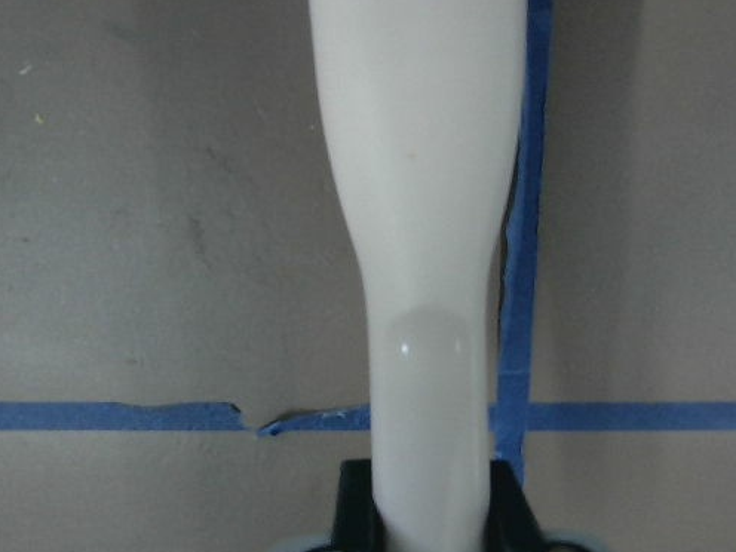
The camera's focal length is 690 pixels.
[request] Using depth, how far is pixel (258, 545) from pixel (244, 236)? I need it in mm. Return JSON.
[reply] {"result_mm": 106}
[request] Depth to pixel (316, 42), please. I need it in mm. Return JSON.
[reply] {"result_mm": 132}
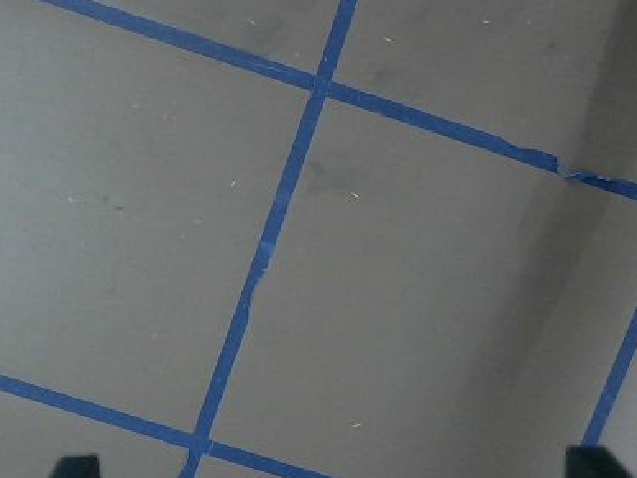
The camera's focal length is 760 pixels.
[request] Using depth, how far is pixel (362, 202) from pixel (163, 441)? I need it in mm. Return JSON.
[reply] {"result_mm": 197}
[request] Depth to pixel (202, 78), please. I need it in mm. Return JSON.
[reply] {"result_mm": 448}
